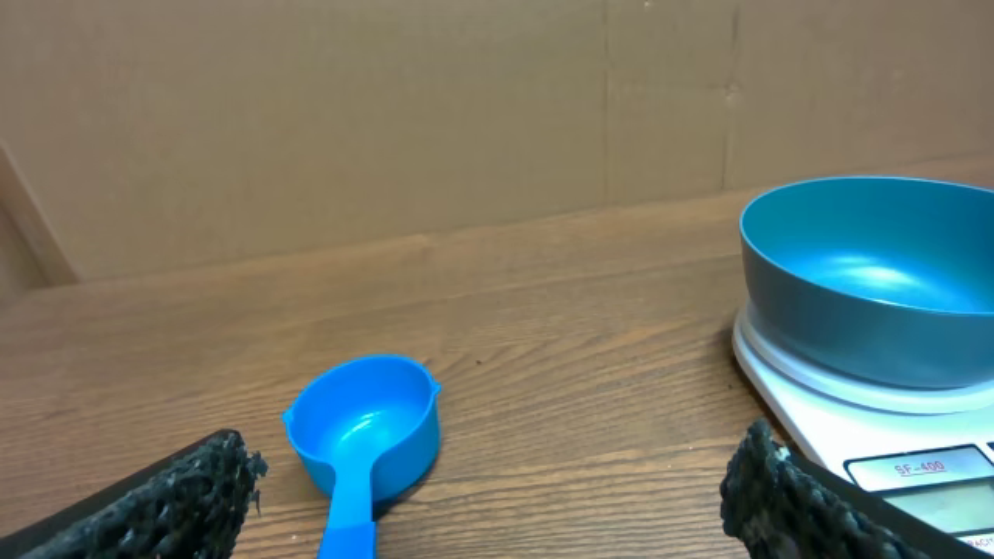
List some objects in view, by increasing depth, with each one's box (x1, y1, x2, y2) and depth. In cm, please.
- white kitchen scale: [733, 304, 994, 554], 25.0 cm
- blue plastic scoop: [283, 356, 441, 559], 32.9 cm
- teal bowl: [741, 177, 994, 388], 34.2 cm

